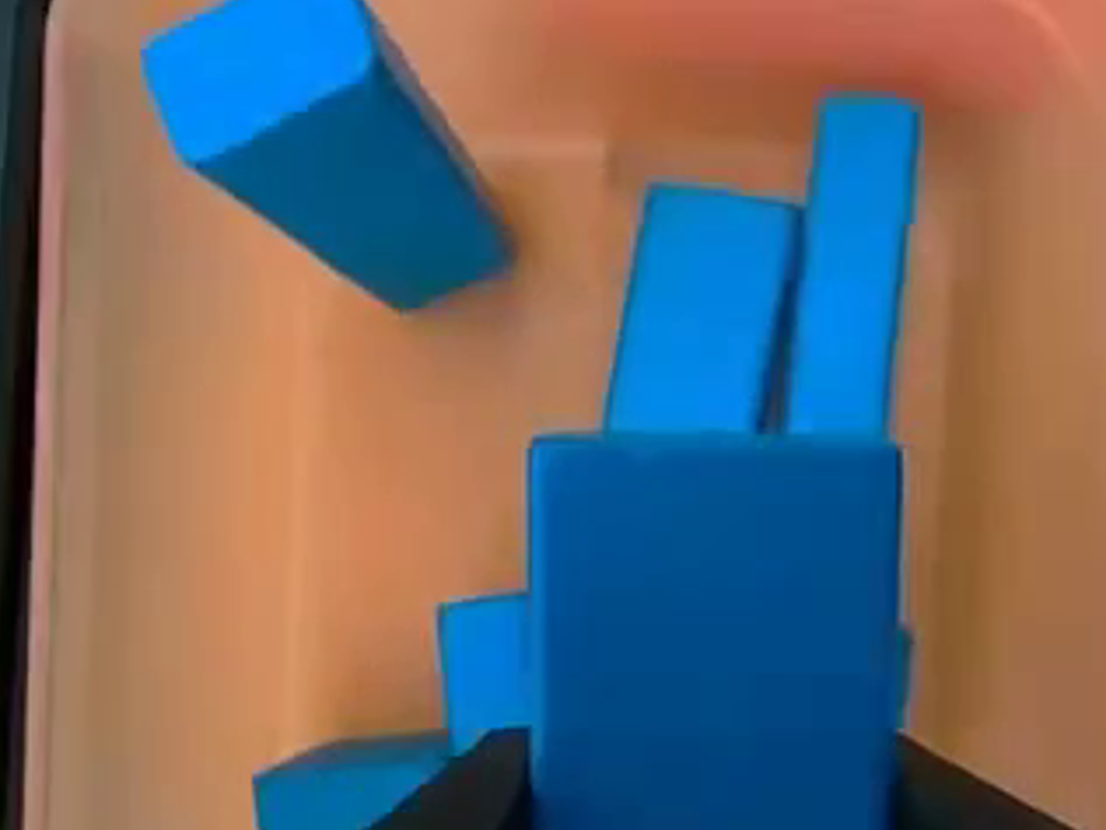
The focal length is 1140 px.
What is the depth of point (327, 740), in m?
0.20
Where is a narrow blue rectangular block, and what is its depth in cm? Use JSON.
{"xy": [715, 239], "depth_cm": 16.6}
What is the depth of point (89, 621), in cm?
19.6
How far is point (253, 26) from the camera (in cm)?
11.8
